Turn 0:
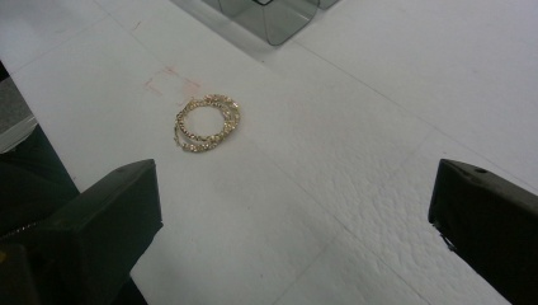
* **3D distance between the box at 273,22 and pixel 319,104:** 7 cm
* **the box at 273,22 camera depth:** 21 cm
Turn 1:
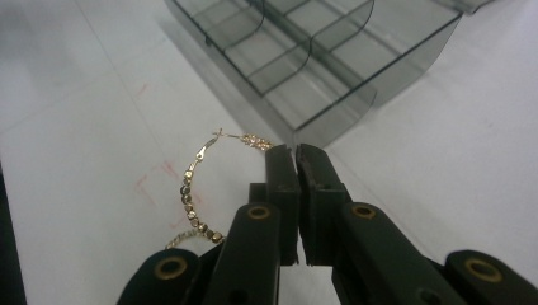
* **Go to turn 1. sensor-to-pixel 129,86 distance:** 22 cm
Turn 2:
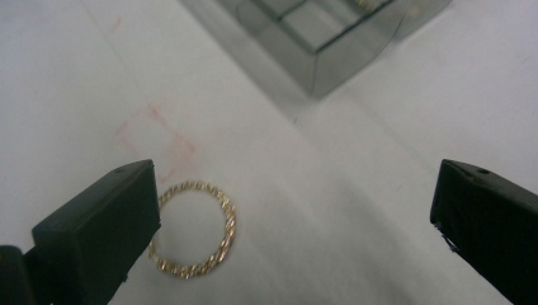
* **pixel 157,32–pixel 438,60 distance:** 17 cm
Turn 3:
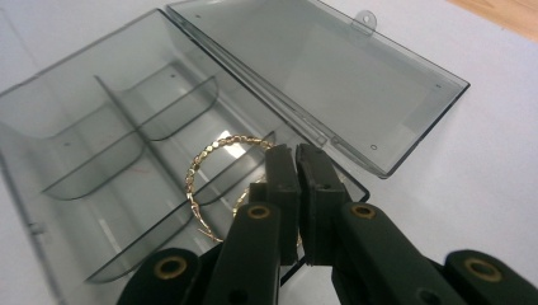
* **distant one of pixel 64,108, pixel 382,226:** pixel 64,108
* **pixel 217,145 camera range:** 18 cm
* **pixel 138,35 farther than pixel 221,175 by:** 4 cm
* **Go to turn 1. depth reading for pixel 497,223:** 15 cm
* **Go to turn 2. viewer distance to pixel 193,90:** 16 cm
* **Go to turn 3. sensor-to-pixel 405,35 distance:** 22 cm
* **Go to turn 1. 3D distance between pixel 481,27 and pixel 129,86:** 28 cm
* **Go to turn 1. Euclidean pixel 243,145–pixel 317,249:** 12 cm
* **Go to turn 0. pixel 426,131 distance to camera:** 18 cm
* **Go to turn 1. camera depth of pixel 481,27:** 20 cm
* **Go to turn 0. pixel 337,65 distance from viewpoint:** 22 cm
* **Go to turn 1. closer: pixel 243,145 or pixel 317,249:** pixel 317,249
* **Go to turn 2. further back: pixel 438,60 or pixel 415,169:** pixel 438,60
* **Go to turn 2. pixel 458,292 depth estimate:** 11 cm
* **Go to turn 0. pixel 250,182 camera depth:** 18 cm
